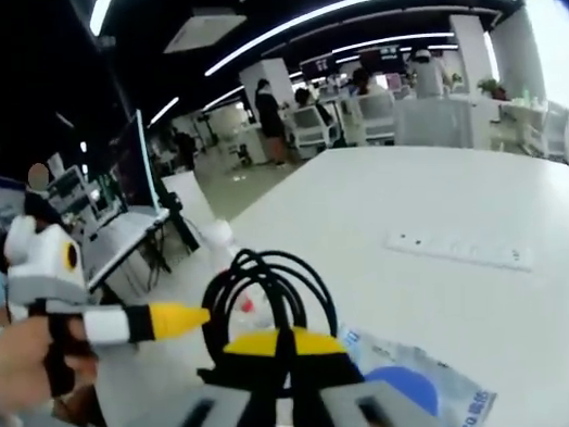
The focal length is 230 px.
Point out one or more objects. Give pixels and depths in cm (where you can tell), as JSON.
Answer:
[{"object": "flat clear packet", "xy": [417, 390]}, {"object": "white power strip", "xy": [455, 252], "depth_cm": 30.0}]

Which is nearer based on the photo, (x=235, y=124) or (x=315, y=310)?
(x=315, y=310)

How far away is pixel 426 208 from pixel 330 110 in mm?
3145

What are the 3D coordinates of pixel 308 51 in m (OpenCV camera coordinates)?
(0.630, -4.142, 4.709)

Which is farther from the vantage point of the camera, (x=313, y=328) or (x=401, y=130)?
(x=401, y=130)

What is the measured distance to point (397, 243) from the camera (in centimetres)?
37.2

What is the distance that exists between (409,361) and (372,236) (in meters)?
0.263

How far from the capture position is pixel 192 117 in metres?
5.287

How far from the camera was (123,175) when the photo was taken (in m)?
0.576

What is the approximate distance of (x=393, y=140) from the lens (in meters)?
2.170

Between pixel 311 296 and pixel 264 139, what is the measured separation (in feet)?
12.494

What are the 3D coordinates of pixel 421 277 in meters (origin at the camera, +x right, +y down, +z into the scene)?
(0.210, 0.094, 0.291)

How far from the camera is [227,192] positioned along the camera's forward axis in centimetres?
352.5

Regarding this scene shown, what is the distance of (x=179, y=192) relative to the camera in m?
1.797

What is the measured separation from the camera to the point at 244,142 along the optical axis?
168.67 inches

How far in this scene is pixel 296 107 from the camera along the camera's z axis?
2630 millimetres

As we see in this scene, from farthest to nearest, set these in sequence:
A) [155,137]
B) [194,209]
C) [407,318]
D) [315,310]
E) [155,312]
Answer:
[155,137] → [194,209] → [315,310] → [407,318] → [155,312]

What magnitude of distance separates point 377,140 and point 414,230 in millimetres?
2221
